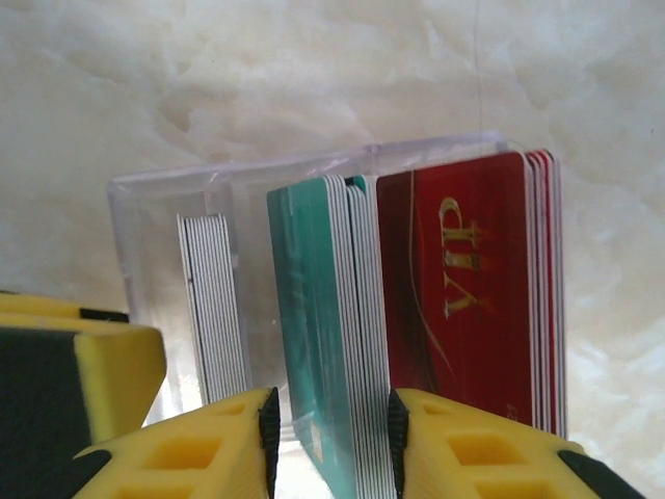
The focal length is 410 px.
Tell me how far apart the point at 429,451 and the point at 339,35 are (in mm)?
140

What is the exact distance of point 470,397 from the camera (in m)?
0.10

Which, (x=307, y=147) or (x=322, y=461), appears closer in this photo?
(x=322, y=461)

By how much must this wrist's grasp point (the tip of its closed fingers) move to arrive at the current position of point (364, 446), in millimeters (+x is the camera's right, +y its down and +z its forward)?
(7, 9, 0)

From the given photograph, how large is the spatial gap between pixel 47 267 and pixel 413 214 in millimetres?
141

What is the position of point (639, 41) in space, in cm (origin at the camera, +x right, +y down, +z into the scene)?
(11.4, -7.9, 15.0)

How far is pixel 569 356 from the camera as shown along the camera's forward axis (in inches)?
6.43

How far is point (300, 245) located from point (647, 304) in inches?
5.76

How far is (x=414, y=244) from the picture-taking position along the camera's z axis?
4.33 inches

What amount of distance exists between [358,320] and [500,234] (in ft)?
0.11

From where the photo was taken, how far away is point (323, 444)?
11.2cm

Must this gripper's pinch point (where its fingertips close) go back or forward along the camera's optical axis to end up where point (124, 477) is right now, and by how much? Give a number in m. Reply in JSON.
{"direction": "back", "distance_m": 0.036}

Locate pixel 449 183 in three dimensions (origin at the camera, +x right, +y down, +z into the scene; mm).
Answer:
(27, -16, 94)

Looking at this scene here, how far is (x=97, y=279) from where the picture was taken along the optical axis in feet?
0.52

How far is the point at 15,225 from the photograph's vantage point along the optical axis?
15.4cm

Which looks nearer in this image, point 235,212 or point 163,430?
point 163,430

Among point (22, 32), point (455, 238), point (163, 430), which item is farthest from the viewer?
point (22, 32)

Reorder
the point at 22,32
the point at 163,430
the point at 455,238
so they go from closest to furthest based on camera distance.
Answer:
1. the point at 163,430
2. the point at 455,238
3. the point at 22,32

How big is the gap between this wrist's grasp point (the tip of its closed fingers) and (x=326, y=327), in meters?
0.02

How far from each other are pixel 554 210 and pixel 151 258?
5.42 inches

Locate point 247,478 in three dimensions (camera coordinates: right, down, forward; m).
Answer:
(-0.014, 0.036, 0.065)

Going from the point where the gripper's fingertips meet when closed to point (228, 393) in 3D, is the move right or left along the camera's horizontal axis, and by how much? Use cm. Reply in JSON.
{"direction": "left", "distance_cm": 2.7}

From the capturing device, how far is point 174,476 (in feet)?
0.19

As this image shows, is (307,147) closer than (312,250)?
No

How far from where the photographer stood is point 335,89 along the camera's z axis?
0.15 meters

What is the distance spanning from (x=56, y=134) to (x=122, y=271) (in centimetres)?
5.6

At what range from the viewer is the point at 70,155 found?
152 mm
